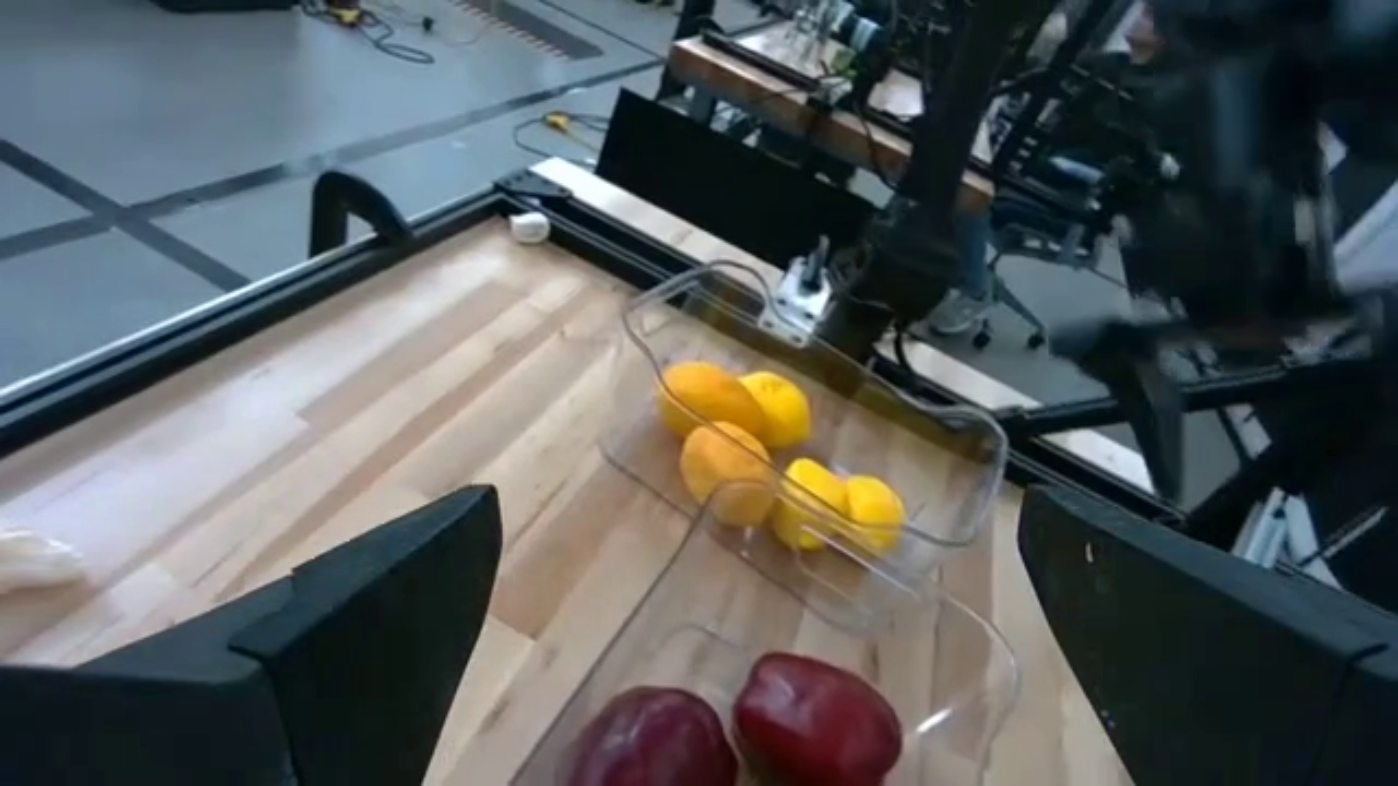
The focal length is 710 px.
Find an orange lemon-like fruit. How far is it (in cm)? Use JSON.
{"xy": [778, 396], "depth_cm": 54.1}
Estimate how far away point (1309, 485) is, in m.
0.57
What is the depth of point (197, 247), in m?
1.82
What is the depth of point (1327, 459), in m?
0.56
